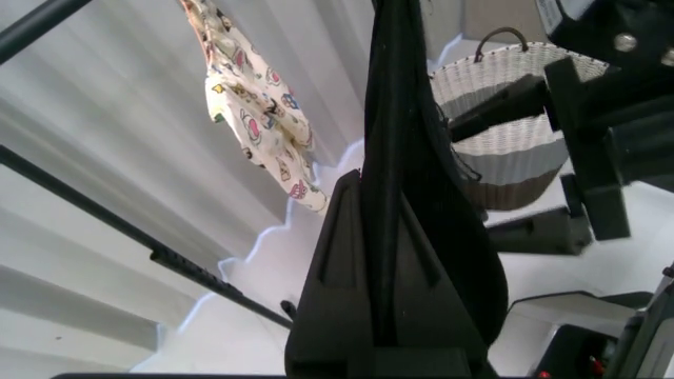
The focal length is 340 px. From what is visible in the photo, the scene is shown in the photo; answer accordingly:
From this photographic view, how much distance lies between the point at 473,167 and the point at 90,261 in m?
1.214

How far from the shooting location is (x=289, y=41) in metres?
1.118

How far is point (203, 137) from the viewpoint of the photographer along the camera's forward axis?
43.54 inches

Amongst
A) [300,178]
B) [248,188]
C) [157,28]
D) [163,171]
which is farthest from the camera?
[248,188]

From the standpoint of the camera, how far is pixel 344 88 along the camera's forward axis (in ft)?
4.418

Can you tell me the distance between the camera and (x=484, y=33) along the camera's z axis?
1758 millimetres

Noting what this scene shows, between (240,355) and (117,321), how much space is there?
44.2cm

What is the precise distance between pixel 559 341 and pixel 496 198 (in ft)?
1.695

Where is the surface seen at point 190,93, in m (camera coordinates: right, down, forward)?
(-0.434, -0.295, 1.024)

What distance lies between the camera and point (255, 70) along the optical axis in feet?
2.431

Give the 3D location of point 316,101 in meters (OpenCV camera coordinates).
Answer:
(-0.069, -0.336, 1.285)

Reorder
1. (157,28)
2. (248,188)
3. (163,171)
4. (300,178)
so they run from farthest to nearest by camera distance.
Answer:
(248,188)
(163,171)
(157,28)
(300,178)

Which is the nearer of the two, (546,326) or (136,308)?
(546,326)

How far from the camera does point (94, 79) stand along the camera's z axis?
876mm

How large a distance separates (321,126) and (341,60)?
0.260 meters

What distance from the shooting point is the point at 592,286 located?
99.0cm

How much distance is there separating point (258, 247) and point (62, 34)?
0.968m

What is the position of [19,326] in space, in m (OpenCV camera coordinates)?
(-0.895, 0.385, 0.967)

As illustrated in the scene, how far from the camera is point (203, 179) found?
1.183 m

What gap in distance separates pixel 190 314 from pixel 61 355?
1.345 feet

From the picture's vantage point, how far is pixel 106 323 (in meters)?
1.158

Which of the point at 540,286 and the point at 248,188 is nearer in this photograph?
the point at 540,286

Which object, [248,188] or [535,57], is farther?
[248,188]
